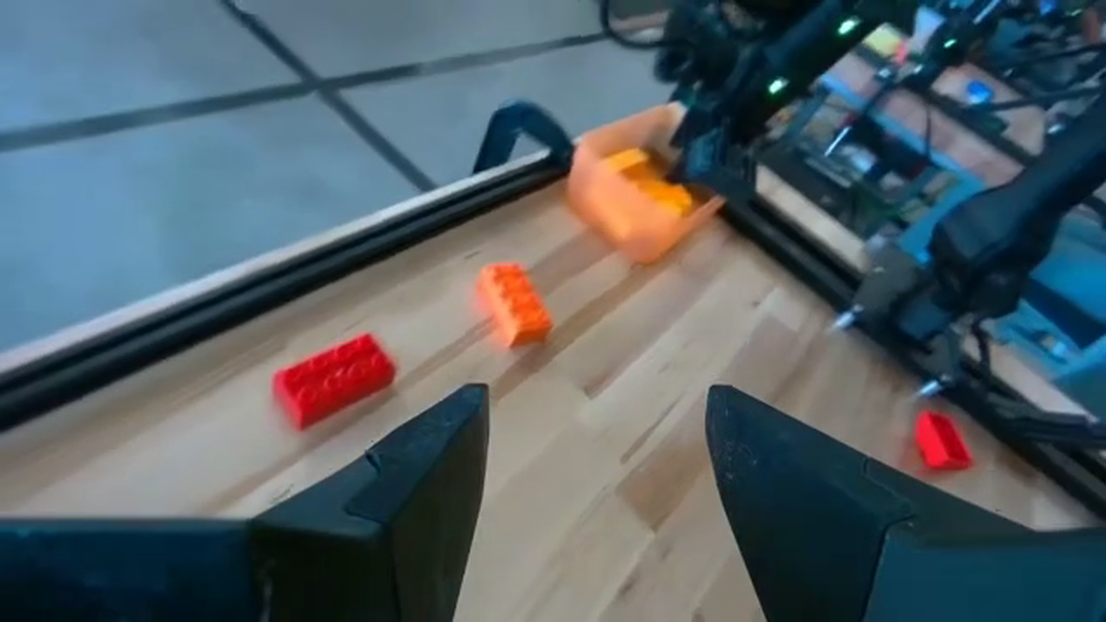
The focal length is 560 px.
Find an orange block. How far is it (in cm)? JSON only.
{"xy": [505, 285], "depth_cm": 41.9}
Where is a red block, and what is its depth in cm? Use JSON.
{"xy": [343, 374], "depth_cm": 32.9}
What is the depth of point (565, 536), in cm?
33.2
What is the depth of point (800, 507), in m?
0.074
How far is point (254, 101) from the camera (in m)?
1.799
